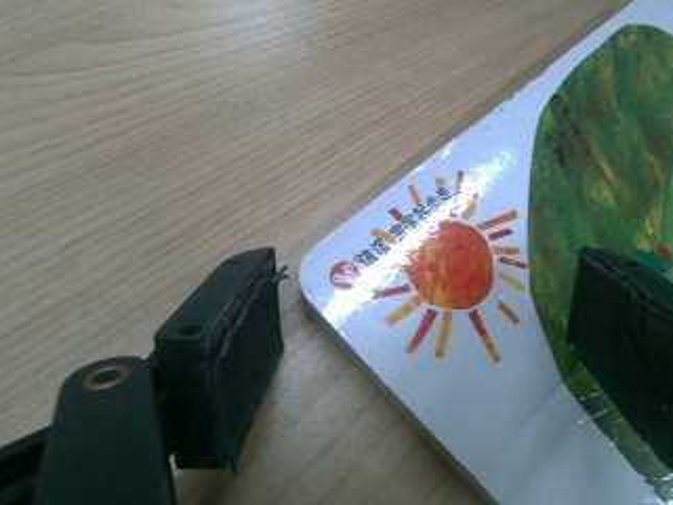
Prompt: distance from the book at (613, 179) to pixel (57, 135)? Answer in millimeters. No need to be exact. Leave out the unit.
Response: 149

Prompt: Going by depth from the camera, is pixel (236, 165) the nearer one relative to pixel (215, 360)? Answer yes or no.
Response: no

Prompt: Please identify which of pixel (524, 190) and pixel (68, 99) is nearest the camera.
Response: pixel (524, 190)

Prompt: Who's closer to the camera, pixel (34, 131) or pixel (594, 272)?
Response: pixel (594, 272)

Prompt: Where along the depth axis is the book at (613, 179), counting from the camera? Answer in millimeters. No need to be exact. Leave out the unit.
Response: 116

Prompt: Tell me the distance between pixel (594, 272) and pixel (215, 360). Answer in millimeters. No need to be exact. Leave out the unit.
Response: 69

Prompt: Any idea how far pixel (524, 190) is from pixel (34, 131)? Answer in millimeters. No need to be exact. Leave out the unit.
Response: 129

